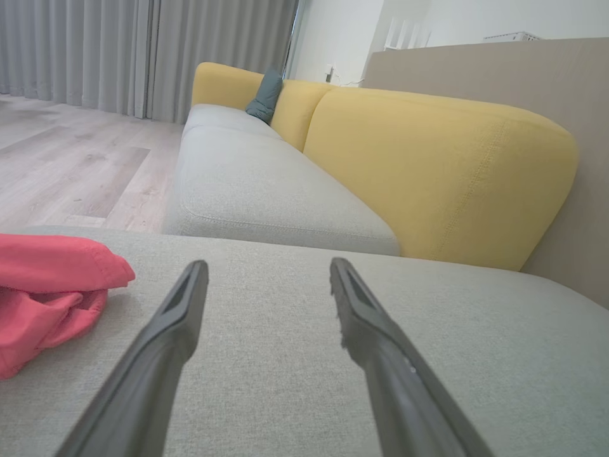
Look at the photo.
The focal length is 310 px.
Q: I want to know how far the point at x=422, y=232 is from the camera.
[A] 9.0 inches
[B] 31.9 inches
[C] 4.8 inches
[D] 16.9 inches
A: B
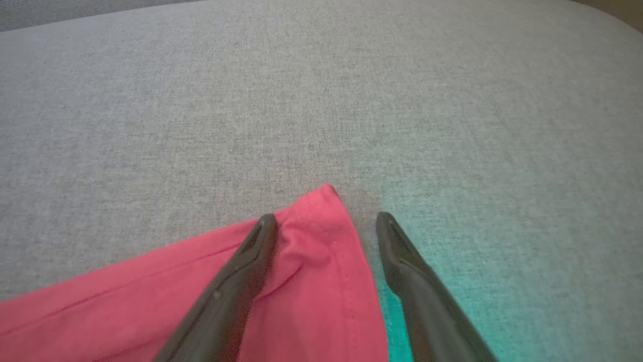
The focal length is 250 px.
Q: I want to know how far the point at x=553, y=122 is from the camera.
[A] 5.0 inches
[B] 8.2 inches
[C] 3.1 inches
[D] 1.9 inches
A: A
